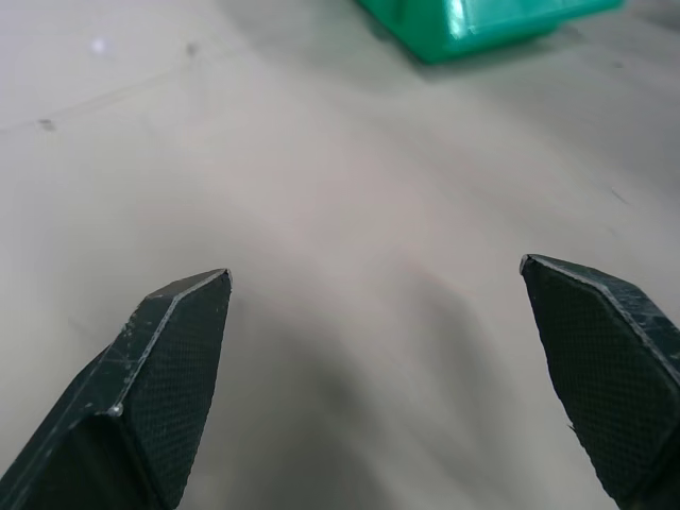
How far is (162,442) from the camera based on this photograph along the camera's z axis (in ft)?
0.209

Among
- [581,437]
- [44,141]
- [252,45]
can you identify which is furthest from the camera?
[252,45]

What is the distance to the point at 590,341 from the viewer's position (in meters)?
0.074

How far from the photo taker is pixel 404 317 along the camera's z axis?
0.431ft

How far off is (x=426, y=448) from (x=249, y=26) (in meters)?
0.248

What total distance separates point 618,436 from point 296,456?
0.070 metres

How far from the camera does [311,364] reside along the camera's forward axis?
0.395 feet

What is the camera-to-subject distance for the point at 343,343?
126 mm

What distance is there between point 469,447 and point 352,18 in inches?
9.78

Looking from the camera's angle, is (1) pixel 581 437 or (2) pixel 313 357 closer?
(1) pixel 581 437

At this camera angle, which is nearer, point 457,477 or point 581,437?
point 581,437

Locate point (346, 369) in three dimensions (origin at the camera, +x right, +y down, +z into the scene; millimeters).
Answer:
(2, 33, 121)

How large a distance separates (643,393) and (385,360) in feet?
0.231

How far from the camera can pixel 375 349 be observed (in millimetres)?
125

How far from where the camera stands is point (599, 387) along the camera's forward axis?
7.1cm

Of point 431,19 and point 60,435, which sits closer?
point 60,435

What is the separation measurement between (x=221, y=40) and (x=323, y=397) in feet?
0.704

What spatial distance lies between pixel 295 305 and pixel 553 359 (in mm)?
74

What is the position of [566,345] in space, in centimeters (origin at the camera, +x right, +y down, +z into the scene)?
(4.4, 1.8, 8.1)

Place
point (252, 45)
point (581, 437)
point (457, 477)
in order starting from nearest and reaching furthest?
point (581, 437) < point (457, 477) < point (252, 45)

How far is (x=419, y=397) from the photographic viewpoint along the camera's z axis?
0.382 feet

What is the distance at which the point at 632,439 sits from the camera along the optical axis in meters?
0.063

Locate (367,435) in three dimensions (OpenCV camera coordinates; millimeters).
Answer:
(7, 47, 110)
